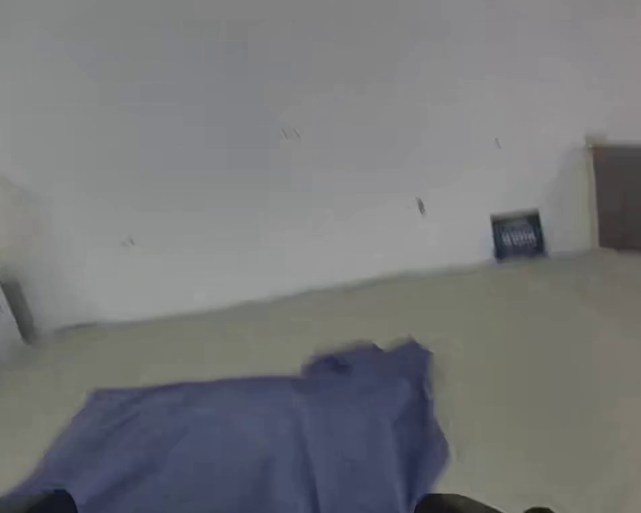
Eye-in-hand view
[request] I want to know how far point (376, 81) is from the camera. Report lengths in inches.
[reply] 43.0 in
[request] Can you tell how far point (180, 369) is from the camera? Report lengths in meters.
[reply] 0.728 m
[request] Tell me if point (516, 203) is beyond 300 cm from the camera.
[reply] no
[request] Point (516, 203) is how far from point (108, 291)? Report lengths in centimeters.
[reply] 144.6 cm
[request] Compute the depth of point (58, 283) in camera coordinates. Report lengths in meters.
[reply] 1.269 m
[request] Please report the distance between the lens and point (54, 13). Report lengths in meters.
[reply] 1.030 m
